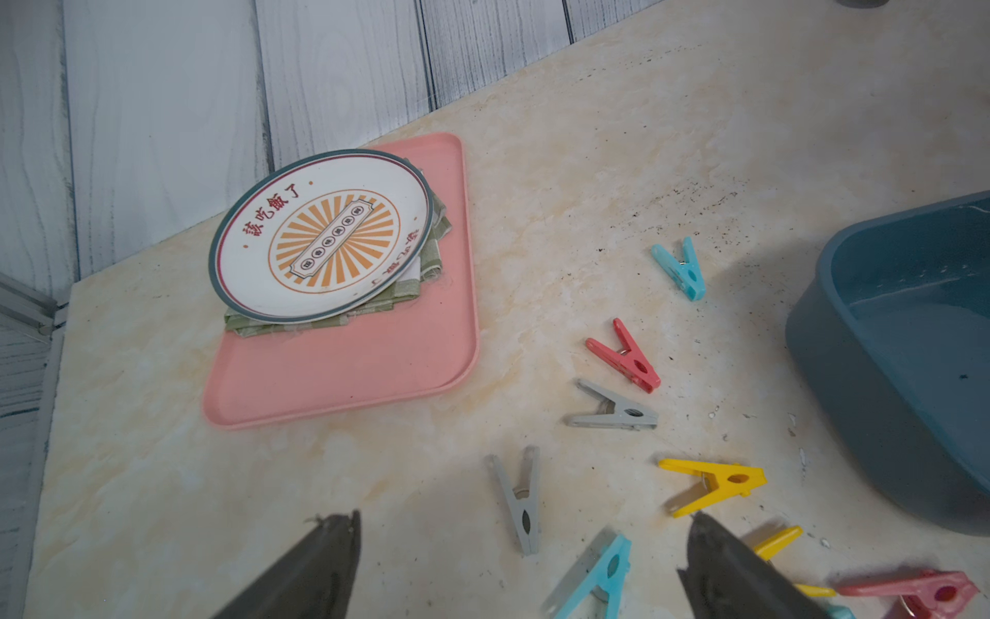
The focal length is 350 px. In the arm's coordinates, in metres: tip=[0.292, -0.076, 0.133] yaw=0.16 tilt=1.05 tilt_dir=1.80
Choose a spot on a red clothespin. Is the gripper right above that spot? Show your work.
Red clothespin: pixel (630, 362)
Going straight down, the gripper lands at: (533, 544)
Error right in the picture ≈ 0.071 m
Error up in the picture ≈ 0.100 m
Picture right, in the arm's axes = (cos(yaw), sin(yaw)) = (cos(0.16), sin(0.16)) = (0.987, 0.159)
Picture up, in the arm's axes = (-sin(yaw), cos(yaw)) = (-0.159, 0.987)
Move = error right * picture right + error up * picture up = 0.071 * (0.987, 0.159) + 0.100 * (-0.159, 0.987) = (0.054, 0.110) m
Goal = tip + move = (0.292, -0.076) + (0.054, 0.110) = (0.346, 0.034) m
Length of the move = sqrt(0.054^2 + 0.110^2) = 0.123 m
Lined up (within 0.02 m)? 0.123 >= 0.02, so no
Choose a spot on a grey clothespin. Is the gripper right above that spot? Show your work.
Grey clothespin: pixel (627, 413)
Going straight down, the gripper lands at: (533, 544)
Error right in the picture ≈ 0.064 m
Error up in the picture ≈ 0.068 m
Picture right, in the arm's axes = (cos(yaw), sin(yaw)) = (cos(0.16), sin(0.16)) = (0.987, 0.159)
Picture up, in the arm's axes = (-sin(yaw), cos(yaw)) = (-0.159, 0.987)
Move = error right * picture right + error up * picture up = 0.064 * (0.987, 0.159) + 0.068 * (-0.159, 0.987) = (0.052, 0.077) m
Goal = tip + move = (0.292, -0.076) + (0.052, 0.077) = (0.344, 0.001) m
Length of the move = sqrt(0.052^2 + 0.077^2) = 0.093 m
Lined up (within 0.02 m)? 0.093 >= 0.02, so no
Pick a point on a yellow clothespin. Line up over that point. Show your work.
Yellow clothespin: pixel (730, 480)
Going straight down, the gripper lands at: (533, 544)
Error right in the picture ≈ 0.116 m
Error up in the picture ≈ 0.030 m
Picture right, in the arm's axes = (cos(yaw), sin(yaw)) = (cos(0.16), sin(0.16)) = (0.987, 0.159)
Picture up, in the arm's axes = (-sin(yaw), cos(yaw)) = (-0.159, 0.987)
Move = error right * picture right + error up * picture up = 0.116 * (0.987, 0.159) + 0.030 * (-0.159, 0.987) = (0.110, 0.048) m
Goal = tip + move = (0.292, -0.076) + (0.110, 0.048) = (0.402, -0.028) m
Length of the move = sqrt(0.110^2 + 0.048^2) = 0.120 m
Lined up to begin with (within 0.02 m)? 0.120 >= 0.02, so no
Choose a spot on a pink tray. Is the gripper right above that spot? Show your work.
Pink tray: pixel (403, 353)
Going straight down, the gripper lands at: (533, 544)
Error right in the picture ≈ -0.096 m
Error up in the picture ≈ 0.123 m
Picture right, in the arm's axes = (cos(yaw), sin(yaw)) = (cos(0.16), sin(0.16)) = (0.987, 0.159)
Picture up, in the arm's axes = (-sin(yaw), cos(yaw)) = (-0.159, 0.987)
Move = error right * picture right + error up * picture up = -0.096 * (0.987, 0.159) + 0.123 * (-0.159, 0.987) = (-0.114, 0.106) m
Goal = tip + move = (0.292, -0.076) + (-0.114, 0.106) = (0.178, 0.030) m
Length of the move = sqrt((-0.114)^2 + 0.106^2) = 0.156 m
Lined up (within 0.02 m)? 0.156 >= 0.02, so no
